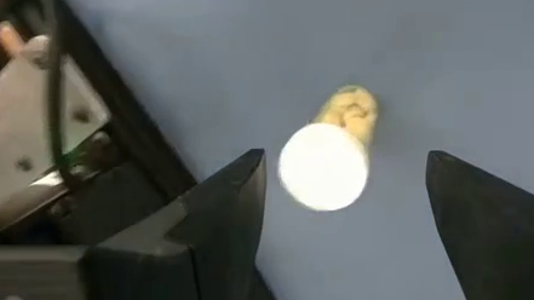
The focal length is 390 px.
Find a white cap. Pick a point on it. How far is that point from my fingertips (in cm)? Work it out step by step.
Where the fingertips would meet: at (348, 166), depth ≈ 11.0 cm
White cap: at (323, 156), depth ≈ 11.5 cm
Forward = object depth − fingertip depth = 11.5 − 11.0 = 0.5 cm
Right of the fingertips ≈ -0.7 cm
Down from the fingertips ≈ -0.2 cm
Distance = √(forward² + right² + down²) = √(0.5² + (-0.7)² + (-0.2)²) = 0.9 cm
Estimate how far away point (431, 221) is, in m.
0.182
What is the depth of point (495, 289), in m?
0.074
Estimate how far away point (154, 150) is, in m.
0.192
